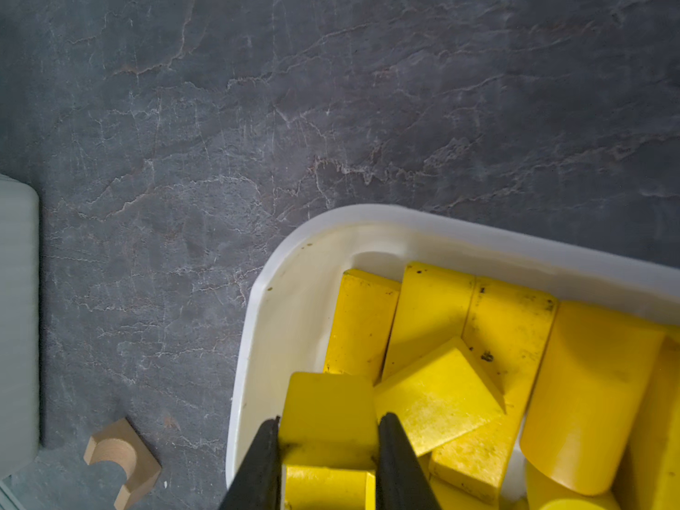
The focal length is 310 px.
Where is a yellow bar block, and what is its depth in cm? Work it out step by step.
Location: (604, 344)
Endpoints: (557, 481), (615, 311)
Span in the image = √((615 − 557)² + (481 − 311)²) = 180 px
Actual span ≈ 6.1 cm
Depth = focal length × actual span / span in the image = 310 × 6.1 / 180 = 10.5 cm
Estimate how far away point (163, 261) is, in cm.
24.5
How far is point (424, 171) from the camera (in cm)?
15.3
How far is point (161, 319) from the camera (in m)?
0.253
